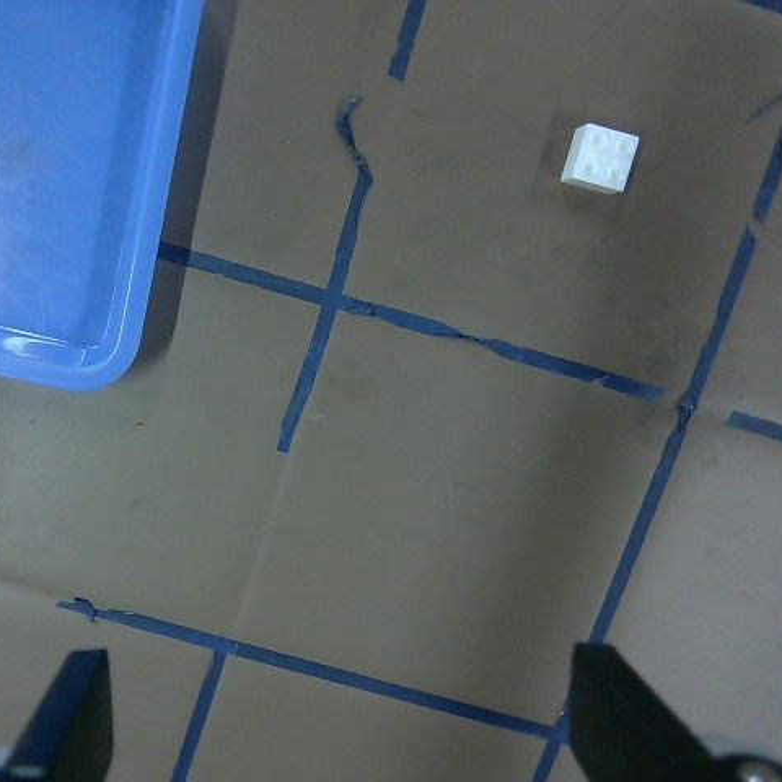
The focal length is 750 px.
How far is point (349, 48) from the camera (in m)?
0.442
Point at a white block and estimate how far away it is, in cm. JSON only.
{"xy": [600, 155], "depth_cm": 43.3}
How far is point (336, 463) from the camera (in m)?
0.483
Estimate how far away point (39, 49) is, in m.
0.442
